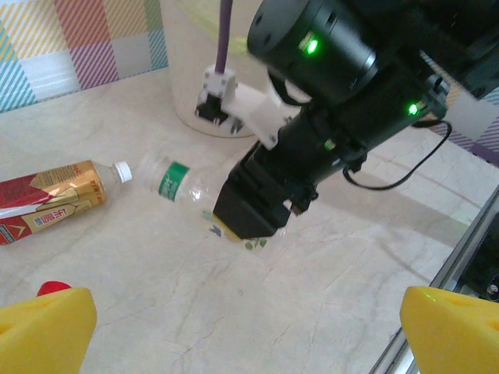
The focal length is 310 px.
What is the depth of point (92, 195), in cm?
41.3
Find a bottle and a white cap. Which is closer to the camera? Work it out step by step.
Bottle: at (37, 200), depth ≈ 37.2 cm
White cap: at (122, 167), depth ≈ 44.3 cm
Depths: 37.2 < 44.3
Answer: bottle
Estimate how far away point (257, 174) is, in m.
0.231
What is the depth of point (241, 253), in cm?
42.3
